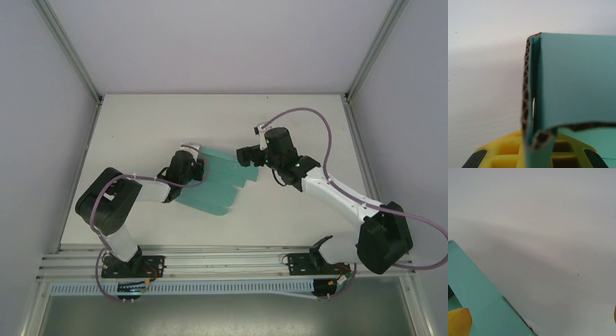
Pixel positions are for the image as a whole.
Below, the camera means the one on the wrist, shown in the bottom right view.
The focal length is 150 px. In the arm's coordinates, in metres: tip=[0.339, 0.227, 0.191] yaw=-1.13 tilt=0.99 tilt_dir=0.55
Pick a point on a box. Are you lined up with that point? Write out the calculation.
Box: at (470, 290)
Spot straight below the gripper: (556, 328)
Gap right in the image: about -0.089 m
Gap up in the image: about 0.034 m
Image right, in the arm's axes = (cos(yaw), sin(yaw)) = (cos(-1.13), sin(-1.13)) = (0.427, -0.904)
Image up, in the arm's axes = (-sin(yaw), cos(yaw)) = (0.904, 0.427)
Move = gap right * image right + gap up * image up = -0.089 * (0.427, -0.904) + 0.034 * (0.904, 0.427) = (-0.007, 0.095) m
New position = tip + move = (0.339, 0.227) + (-0.007, 0.095) = (0.332, 0.322) m
Length of the move = sqrt((-0.007)^2 + 0.095^2) = 0.095 m
Lined up (within 0.02 m)? 0.095 >= 0.02, so no
